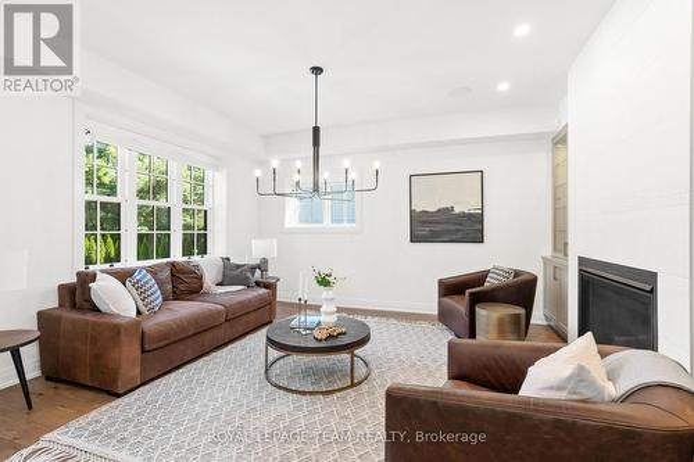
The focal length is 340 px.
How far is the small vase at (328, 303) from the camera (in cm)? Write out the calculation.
Opposite edges: (328, 287), (329, 324)
Physical size ≈ 33.3 cm
Size in the image = sqrt((329 - 328)^2 + (324 - 287)^2) = 37 px
Depth = focal length * physical size / size in the image = 340 * 33.3 / 37 = 306.0 cm
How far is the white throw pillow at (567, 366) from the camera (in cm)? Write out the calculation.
Opposite edges: (518, 393), (616, 393)
Physical size ≈ 36.5 cm
Size in the image = 616 - 518 = 98 px
Depth = focal length * physical size / size in the image = 340 * 36.5 / 98 = 126.6 cm
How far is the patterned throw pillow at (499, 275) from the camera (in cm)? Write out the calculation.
Opposite edges: (485, 278), (514, 273)
Physical size ≈ 34.7 cm
Size in the image = sqrt((514 - 485)^2 + (278 - 273)^2) = 29 px
Depth = focal length * physical size / size in the image = 340 * 34.7 / 29 = 406.8 cm
